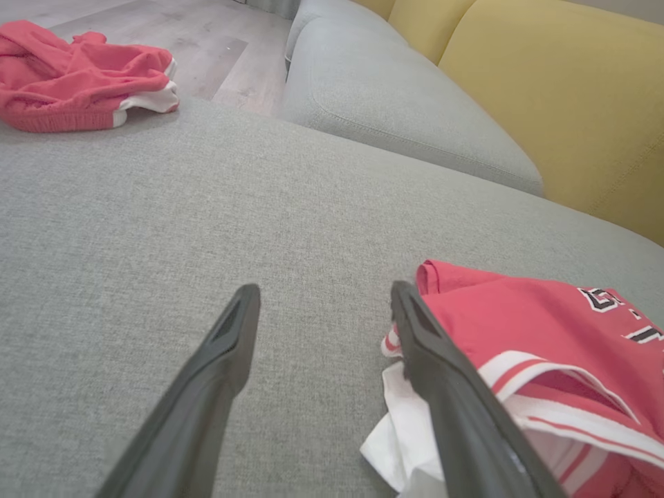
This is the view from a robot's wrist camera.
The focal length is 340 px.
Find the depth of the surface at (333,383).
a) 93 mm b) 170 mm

b

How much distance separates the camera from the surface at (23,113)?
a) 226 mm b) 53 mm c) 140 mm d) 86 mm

a

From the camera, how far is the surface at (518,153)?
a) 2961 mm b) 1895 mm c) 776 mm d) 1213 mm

c

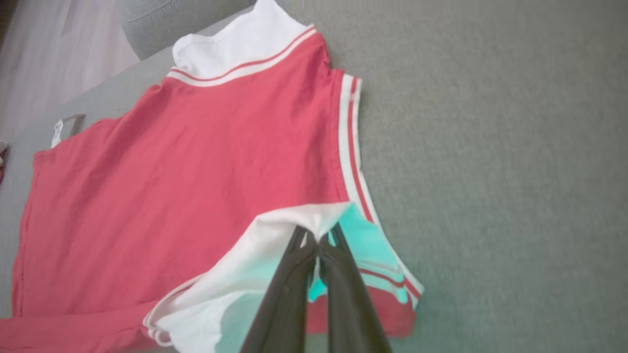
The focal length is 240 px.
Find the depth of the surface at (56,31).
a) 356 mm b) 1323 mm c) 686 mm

b

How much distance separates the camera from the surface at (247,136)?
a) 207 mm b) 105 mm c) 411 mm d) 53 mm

a

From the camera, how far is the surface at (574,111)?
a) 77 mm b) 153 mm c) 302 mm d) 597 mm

b

